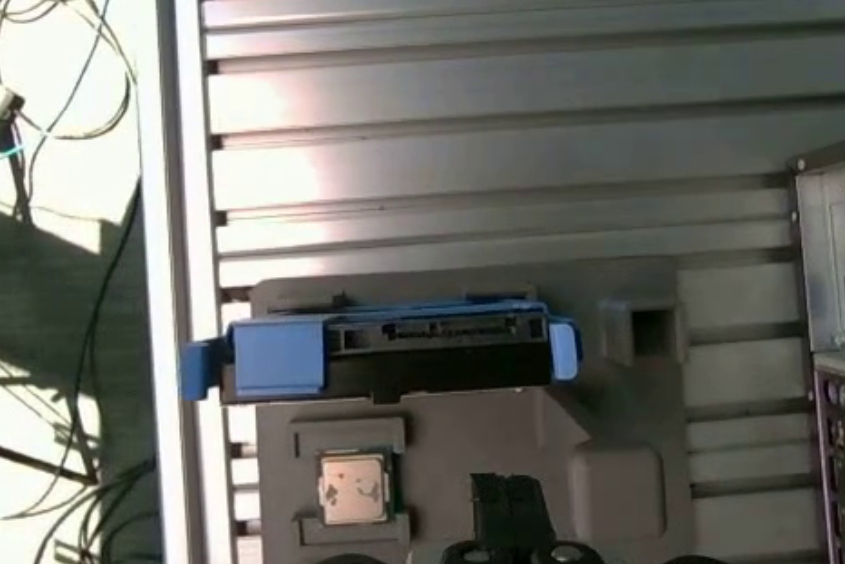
The small square chip seen at column 354, row 485: how wide in centimeters? Just the number. Answer: 3.6
Distance, the grey moulded tray seen at column 604, row 447 to the disk seen at column 396, row 352 in centimeters? Just the number. Answer: 7.5
what is distance of the grey moulded tray seen at column 604, row 447 to the camera
[centimeters] Just the number. Answer: 23.1
